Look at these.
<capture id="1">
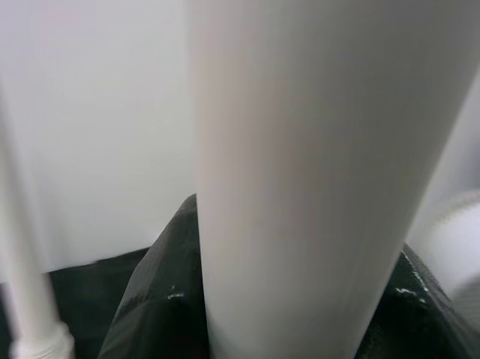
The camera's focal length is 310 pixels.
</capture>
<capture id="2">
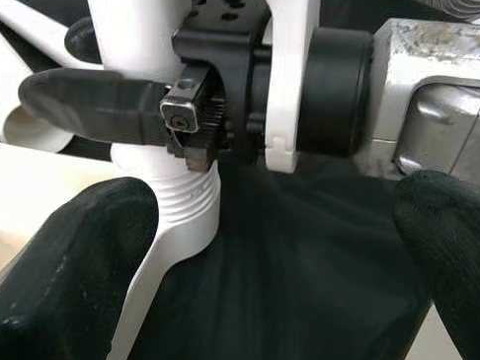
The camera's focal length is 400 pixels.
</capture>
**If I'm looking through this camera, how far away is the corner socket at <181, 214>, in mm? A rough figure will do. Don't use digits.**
two hundred seventeen millimetres

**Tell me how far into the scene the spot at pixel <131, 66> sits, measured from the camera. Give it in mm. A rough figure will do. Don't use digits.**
one hundred fifty-nine millimetres

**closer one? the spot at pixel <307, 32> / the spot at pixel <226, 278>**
the spot at pixel <307, 32>

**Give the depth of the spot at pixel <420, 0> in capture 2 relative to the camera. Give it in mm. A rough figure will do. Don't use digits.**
four hundred thirty-nine millimetres

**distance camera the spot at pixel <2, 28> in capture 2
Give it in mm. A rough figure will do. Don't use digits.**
four hundred forty-one millimetres

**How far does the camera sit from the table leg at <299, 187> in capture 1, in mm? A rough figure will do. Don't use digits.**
fifty-six millimetres

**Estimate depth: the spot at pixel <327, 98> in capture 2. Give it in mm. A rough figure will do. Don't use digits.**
one hundred twenty-nine millimetres

